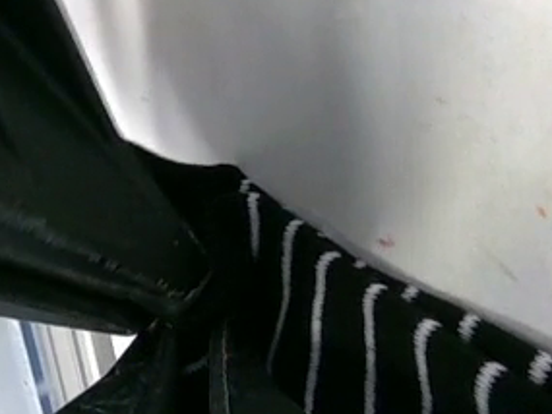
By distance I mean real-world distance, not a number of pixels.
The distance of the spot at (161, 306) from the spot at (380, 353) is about 4 cm.
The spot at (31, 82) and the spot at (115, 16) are 6 cm apart.
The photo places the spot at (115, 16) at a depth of 17 cm.
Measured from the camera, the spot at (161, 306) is 12 cm away.
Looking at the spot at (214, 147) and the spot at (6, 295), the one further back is the spot at (214, 147).
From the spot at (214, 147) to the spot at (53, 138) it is 5 cm.
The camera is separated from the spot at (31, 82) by 12 cm.
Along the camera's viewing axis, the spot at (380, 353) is 12 cm out.
